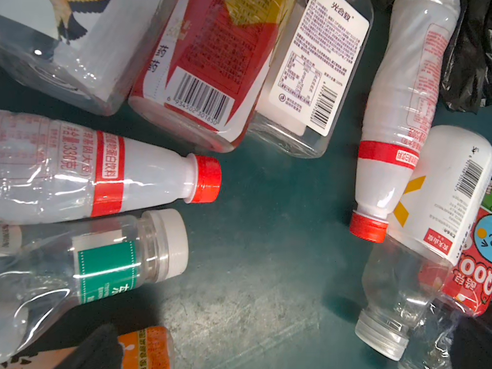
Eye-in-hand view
Would the white red-capped bottle at (x=428, y=9) lead if the white red-capped bottle at (x=428, y=9) and the labelled bottle at (x=199, y=84) got reeled in toward the camera together?
No.

In a camera frame with z pointing forward, is the z-offset from the white red-capped bottle at (x=428, y=9) to the labelled bottle at (x=199, y=84) negative or positive?
Negative.

Sweeping the white red-capped bottle at (x=428, y=9) closer to the labelled bottle at (x=199, y=84): fingers go on which side of the white red-capped bottle at (x=428, y=9), right or left, in the camera view?
Right.

To stack the labelled bottle at (x=199, y=84) on top of the white red-capped bottle at (x=428, y=9), which way across the picture must the labelled bottle at (x=199, y=84) be moved, right or left?
Right.

